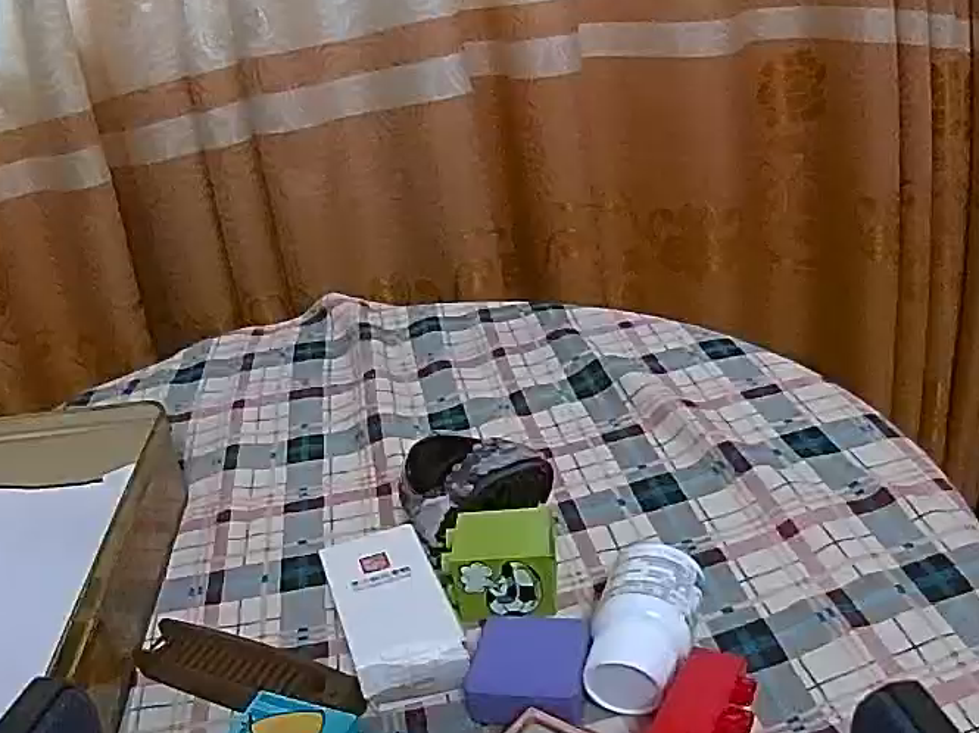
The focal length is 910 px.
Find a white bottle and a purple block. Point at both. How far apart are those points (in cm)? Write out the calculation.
White bottle: at (648, 610), depth ≈ 29.7 cm
Purple block: at (524, 663), depth ≈ 30.3 cm
Gap across the image ≈ 4.6 cm
Depth gap = 30.3 - 29.7 = 0.6 cm
Total distance = sqrt(gap across the image^2 + depth gap^2) = sqrt(4.6^2 + 0.6^2) = 4.6 cm
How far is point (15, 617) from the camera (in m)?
0.37
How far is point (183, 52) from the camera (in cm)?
67.1
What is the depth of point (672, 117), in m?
0.80
